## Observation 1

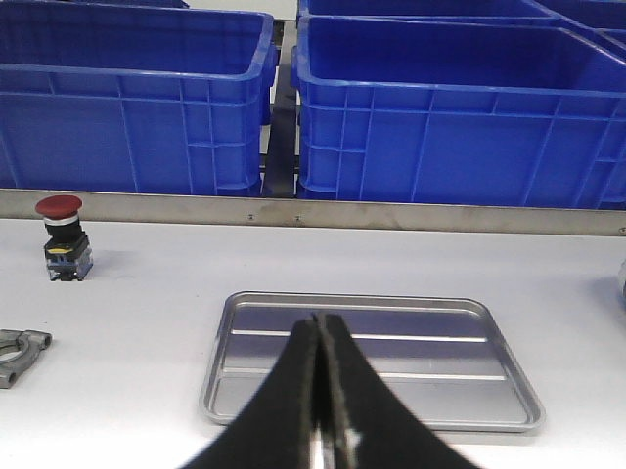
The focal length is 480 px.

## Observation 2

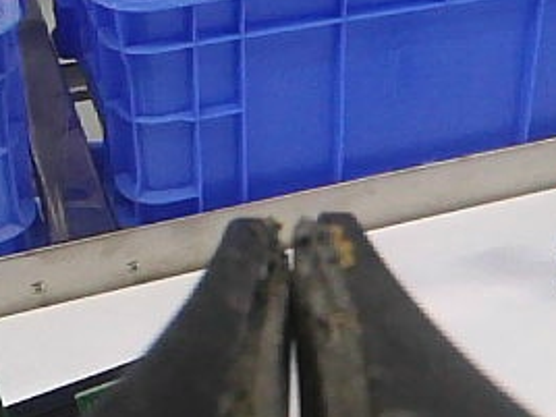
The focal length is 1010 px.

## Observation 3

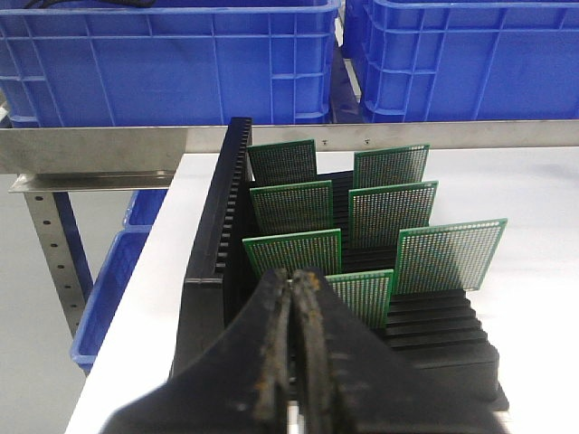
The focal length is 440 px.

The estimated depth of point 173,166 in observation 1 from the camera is 22.1 inches.
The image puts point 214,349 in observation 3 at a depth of 3.2 inches.
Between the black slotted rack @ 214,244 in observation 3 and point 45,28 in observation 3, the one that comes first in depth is the black slotted rack @ 214,244 in observation 3.
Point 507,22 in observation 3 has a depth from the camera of 20.1 inches.
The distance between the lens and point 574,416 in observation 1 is 13.7 inches.
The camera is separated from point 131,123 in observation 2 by 23.5 inches.
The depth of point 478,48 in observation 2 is 25.4 inches.
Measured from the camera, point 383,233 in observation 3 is 13.5 inches away.
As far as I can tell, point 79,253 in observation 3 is 33.6 inches from the camera.
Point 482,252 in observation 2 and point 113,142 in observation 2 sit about 9.5 inches from each other.
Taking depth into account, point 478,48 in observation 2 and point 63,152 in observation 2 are 11.2 inches apart.
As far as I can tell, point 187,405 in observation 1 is 13.3 inches from the camera.
